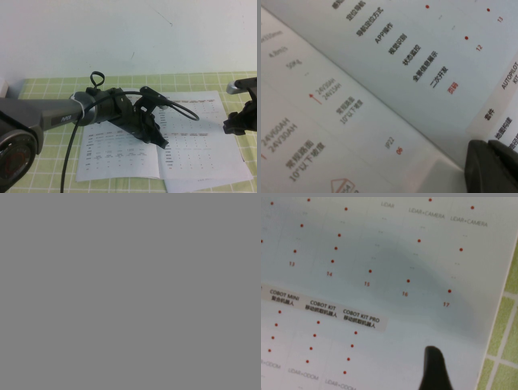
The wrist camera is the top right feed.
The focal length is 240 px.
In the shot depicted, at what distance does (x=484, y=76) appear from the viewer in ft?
0.427

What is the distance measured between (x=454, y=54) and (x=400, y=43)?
0.096 ft

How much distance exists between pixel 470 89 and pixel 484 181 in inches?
2.60

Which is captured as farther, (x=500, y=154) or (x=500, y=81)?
(x=500, y=81)

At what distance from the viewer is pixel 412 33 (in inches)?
5.05

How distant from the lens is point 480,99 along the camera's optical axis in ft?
0.415

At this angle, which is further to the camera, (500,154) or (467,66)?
(467,66)

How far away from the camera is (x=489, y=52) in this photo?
0.134 meters

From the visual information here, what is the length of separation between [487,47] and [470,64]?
1.5cm

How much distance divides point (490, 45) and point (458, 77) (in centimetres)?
2.8

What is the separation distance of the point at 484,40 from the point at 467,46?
1.1 centimetres

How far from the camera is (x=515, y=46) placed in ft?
0.452

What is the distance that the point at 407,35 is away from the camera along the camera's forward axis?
0.418 feet

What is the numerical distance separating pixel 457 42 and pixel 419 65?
0.087 ft

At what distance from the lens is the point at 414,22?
0.427 ft

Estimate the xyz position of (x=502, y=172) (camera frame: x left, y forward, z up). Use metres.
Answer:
(-0.036, 0.077, -0.022)

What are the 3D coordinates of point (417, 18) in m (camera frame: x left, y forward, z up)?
(-0.015, 0.131, 0.045)

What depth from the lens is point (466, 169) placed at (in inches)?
4.31

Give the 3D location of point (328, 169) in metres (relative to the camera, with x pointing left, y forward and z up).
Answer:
(0.025, 0.101, -0.028)

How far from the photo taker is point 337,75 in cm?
11.6
